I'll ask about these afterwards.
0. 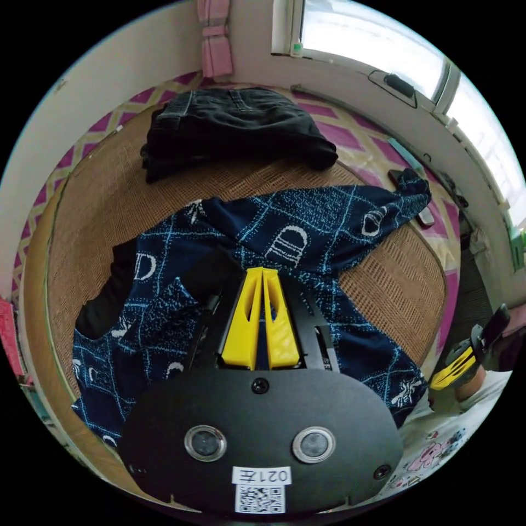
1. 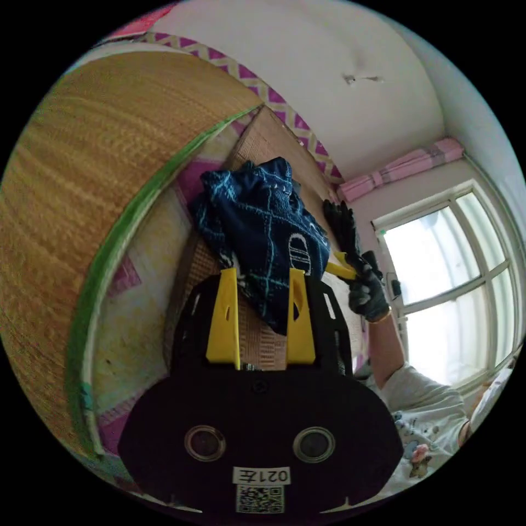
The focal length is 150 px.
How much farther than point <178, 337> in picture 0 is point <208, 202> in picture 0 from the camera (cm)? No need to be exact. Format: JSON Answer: {"estimate_cm": 5}
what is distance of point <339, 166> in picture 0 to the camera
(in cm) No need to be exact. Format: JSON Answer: {"estimate_cm": 31}
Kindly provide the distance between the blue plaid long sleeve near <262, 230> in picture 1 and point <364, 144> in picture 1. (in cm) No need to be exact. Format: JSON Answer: {"estimate_cm": 237}
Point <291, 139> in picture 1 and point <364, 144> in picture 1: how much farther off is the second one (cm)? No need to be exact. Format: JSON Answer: {"estimate_cm": 29}
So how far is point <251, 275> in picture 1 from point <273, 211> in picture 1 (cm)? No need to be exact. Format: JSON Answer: {"estimate_cm": 12}
